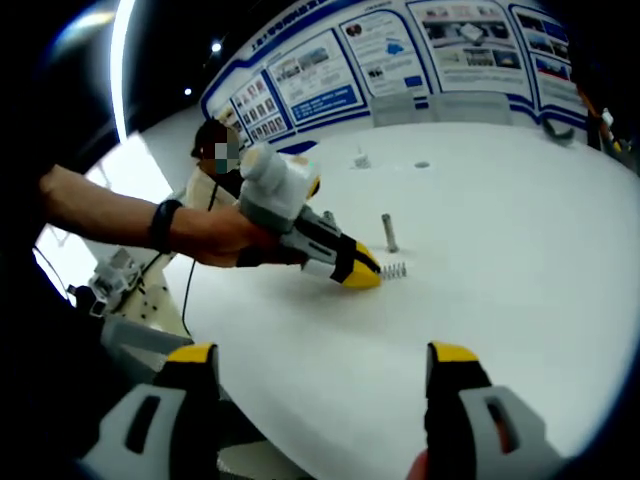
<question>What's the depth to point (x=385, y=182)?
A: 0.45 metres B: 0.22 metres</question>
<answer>A</answer>
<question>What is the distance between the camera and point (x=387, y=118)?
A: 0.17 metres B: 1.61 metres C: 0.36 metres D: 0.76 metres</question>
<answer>B</answer>
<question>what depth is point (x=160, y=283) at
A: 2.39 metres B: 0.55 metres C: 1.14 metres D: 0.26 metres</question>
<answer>A</answer>
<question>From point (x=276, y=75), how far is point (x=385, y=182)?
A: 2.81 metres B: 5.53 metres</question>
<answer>A</answer>
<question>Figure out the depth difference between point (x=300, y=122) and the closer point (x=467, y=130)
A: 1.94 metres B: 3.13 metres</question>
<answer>A</answer>
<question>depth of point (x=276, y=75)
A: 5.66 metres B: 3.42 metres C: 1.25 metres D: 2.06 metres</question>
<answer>D</answer>
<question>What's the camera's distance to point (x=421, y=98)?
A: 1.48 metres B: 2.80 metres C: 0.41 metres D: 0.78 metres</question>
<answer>A</answer>
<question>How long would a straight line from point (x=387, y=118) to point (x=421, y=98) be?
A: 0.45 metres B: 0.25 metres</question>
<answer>A</answer>
